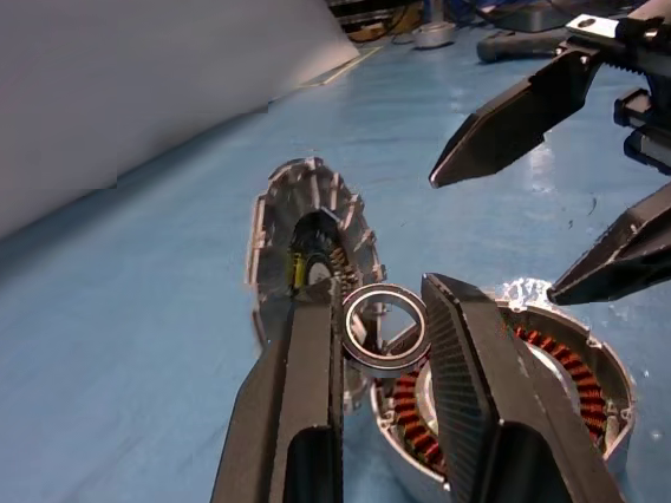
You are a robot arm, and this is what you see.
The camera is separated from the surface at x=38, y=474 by 22.2 centimeters.
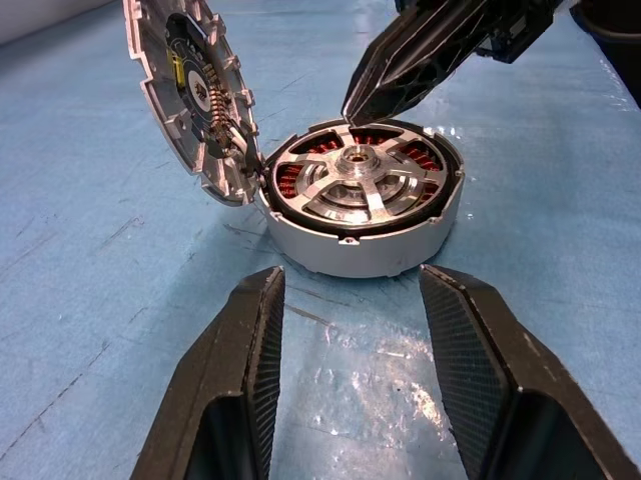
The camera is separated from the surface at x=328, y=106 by 29.9 centimeters.
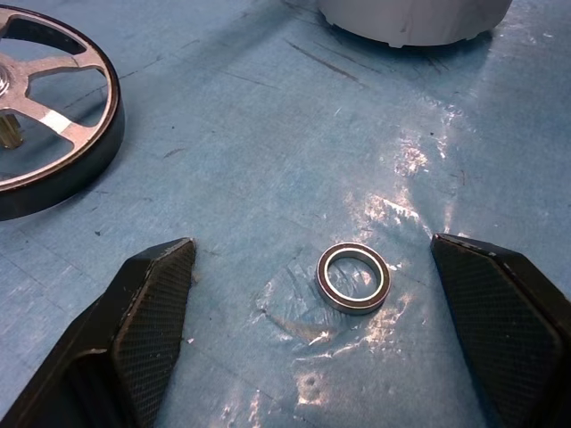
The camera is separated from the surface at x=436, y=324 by 9.6 centimeters.
